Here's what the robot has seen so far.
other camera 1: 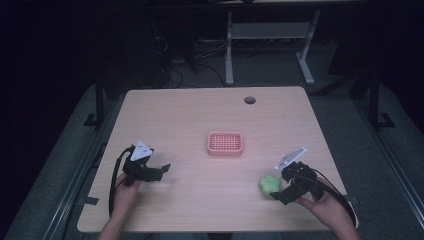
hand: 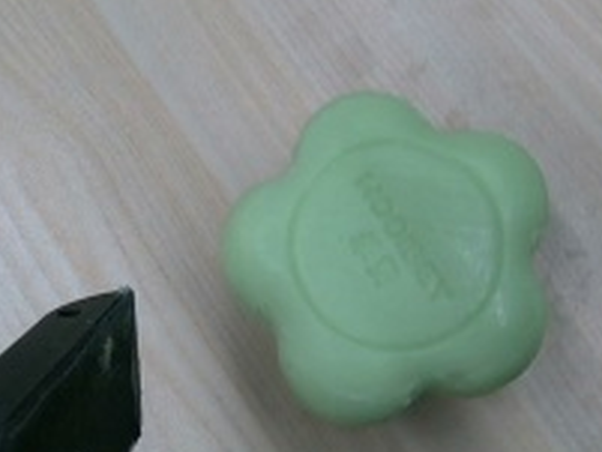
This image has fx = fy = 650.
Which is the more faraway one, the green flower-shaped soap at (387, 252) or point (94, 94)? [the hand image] point (94, 94)
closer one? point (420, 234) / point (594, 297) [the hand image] point (420, 234)
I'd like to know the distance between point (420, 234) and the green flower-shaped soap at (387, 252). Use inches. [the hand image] 0.3
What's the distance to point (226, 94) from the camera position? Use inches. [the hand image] 6.4
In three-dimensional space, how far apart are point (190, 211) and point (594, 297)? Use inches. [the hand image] 3.9
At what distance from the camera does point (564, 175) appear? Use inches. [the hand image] 6.2
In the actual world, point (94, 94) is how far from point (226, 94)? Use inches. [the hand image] 1.3
